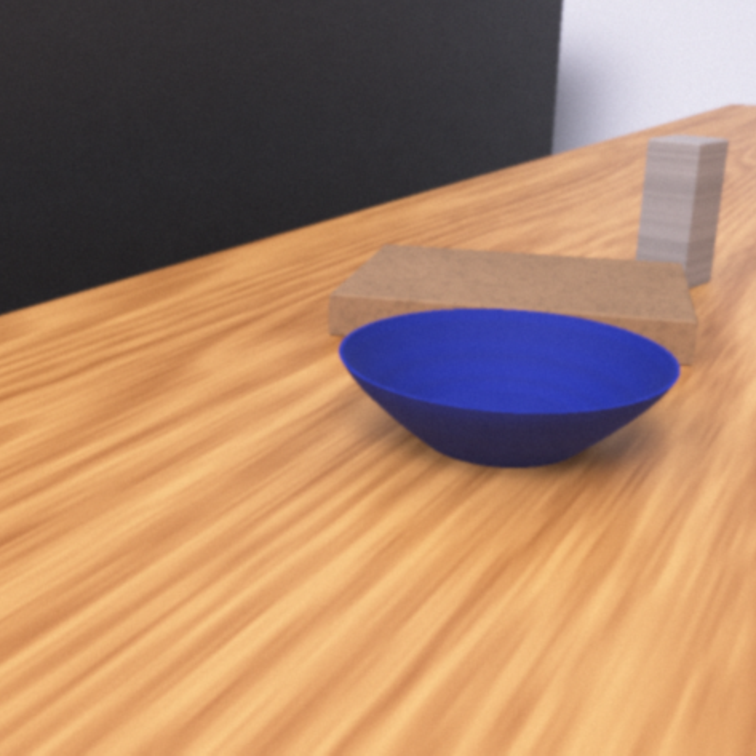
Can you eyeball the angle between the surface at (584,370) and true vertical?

45 degrees.

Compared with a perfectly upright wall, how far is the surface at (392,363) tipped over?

44 degrees.

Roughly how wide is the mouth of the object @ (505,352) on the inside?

88 mm.

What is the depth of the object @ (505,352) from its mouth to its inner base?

20 mm.

